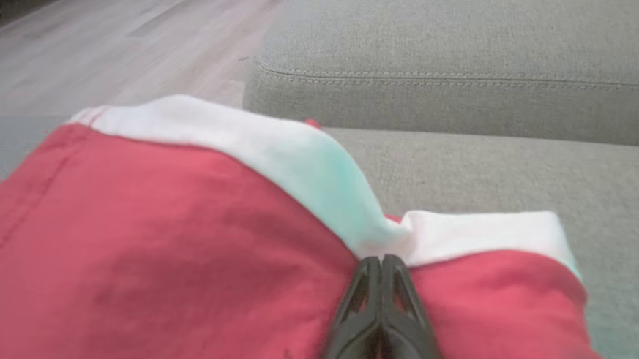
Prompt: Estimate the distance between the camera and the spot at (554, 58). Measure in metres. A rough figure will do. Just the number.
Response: 0.31

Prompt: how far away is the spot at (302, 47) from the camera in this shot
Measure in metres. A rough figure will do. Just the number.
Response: 0.38

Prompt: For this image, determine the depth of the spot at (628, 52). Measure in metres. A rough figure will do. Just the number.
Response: 0.30

